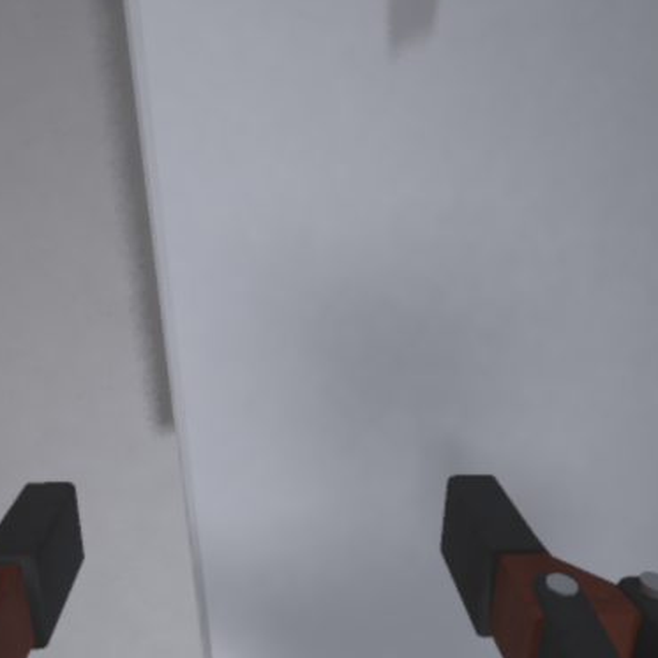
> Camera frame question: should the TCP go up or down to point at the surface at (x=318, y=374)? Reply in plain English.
The gripper should go up.
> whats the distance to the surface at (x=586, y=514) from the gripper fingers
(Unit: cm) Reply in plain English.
I'd put it at 14.4 centimeters.
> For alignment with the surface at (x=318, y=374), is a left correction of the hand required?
no
